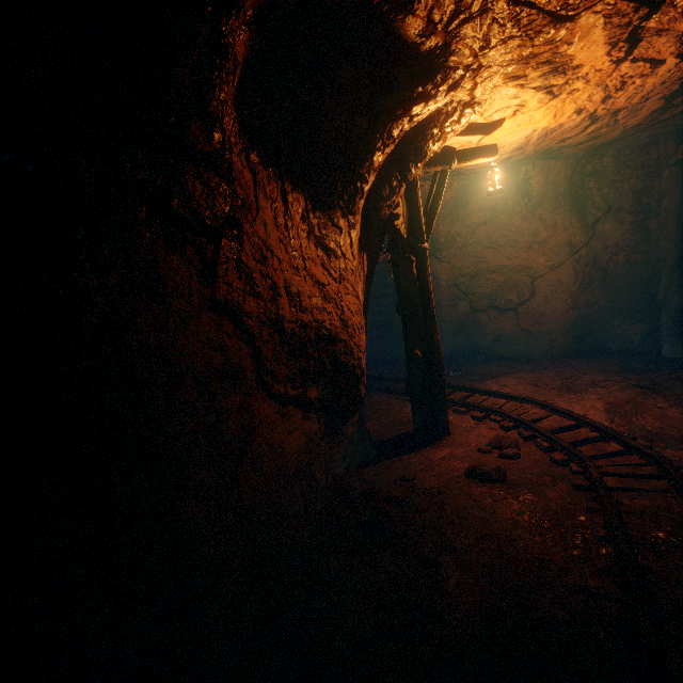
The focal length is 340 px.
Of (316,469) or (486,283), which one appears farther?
(486,283)

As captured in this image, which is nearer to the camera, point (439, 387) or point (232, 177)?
point (232, 177)

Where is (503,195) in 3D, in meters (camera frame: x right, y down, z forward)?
(3.94, -3.55, 8.33)

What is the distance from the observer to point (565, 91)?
4.28 metres

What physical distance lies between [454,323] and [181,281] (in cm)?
897

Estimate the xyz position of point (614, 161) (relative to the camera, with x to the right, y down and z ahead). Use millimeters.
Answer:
(5932, -3912, 7430)

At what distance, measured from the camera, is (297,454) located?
145 inches

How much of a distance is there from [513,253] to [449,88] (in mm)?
6210

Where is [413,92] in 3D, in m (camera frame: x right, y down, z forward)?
(0.69, -2.38, 3.27)

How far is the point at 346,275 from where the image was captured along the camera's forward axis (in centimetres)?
414

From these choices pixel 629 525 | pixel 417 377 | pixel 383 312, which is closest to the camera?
pixel 629 525

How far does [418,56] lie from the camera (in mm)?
2938

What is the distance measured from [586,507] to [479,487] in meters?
1.00

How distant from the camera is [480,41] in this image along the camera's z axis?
283 centimetres

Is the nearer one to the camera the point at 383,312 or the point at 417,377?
the point at 417,377

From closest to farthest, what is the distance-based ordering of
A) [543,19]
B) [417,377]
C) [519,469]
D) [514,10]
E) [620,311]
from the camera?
1. [514,10]
2. [543,19]
3. [519,469]
4. [417,377]
5. [620,311]

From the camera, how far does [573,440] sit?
4.63 metres

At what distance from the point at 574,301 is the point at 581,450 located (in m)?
5.19

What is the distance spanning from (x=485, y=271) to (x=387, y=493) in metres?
7.15

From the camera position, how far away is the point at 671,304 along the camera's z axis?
720 cm

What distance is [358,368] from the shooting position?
4.49 meters

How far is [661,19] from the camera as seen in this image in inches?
123

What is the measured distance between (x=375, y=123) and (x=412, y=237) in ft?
5.85
